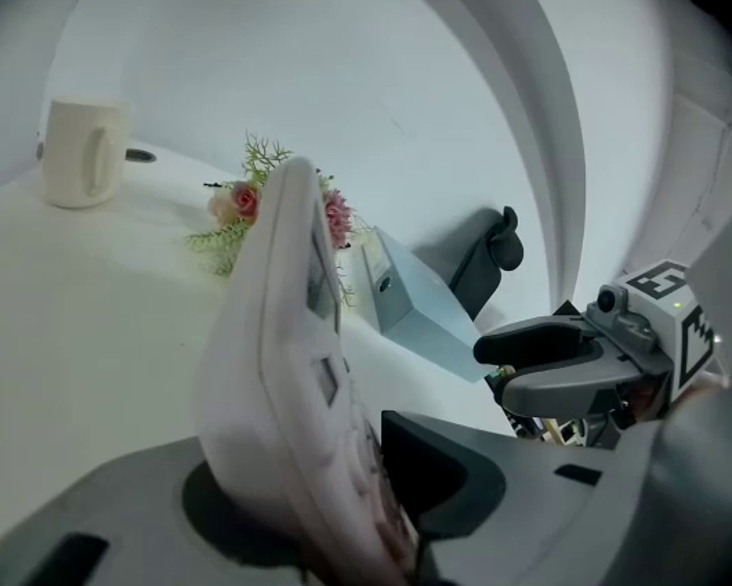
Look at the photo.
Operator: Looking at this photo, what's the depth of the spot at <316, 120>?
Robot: 0.367 m
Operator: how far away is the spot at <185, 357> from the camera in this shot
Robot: 0.093 m
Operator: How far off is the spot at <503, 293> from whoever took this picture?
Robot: 1.100 m
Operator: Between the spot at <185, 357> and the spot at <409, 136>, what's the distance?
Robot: 0.599 m
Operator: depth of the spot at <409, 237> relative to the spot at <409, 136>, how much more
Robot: 0.209 m
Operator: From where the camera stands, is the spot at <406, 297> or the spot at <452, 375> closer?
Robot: the spot at <406, 297>
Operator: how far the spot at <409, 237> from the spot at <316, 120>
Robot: 0.420 m
